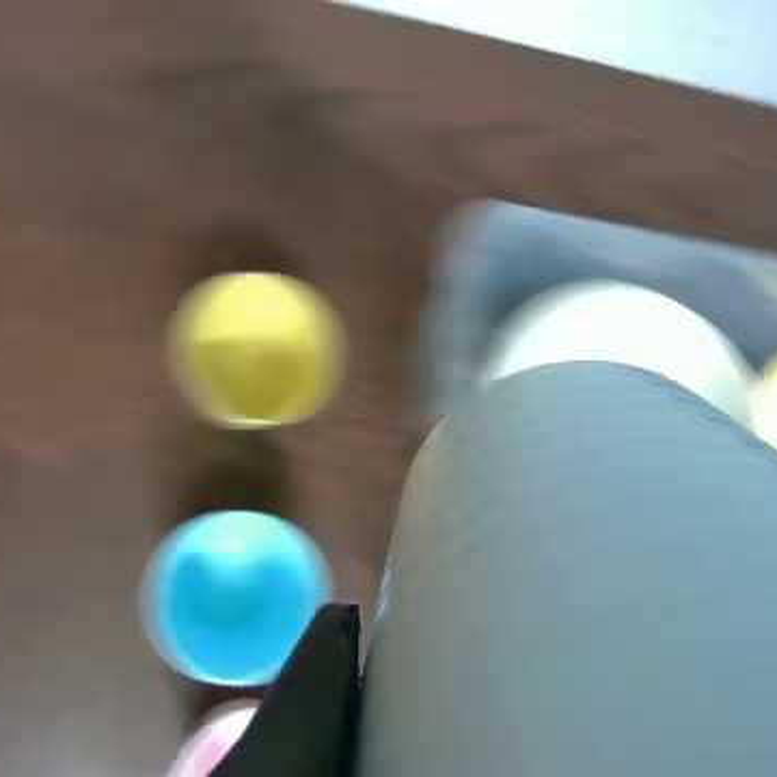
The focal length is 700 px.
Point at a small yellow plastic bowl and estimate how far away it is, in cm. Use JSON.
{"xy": [255, 335], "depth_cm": 39.2}
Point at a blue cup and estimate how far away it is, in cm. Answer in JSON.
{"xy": [236, 575], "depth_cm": 36.5}
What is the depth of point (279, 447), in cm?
42.7
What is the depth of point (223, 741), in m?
0.311
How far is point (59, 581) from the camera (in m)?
0.381
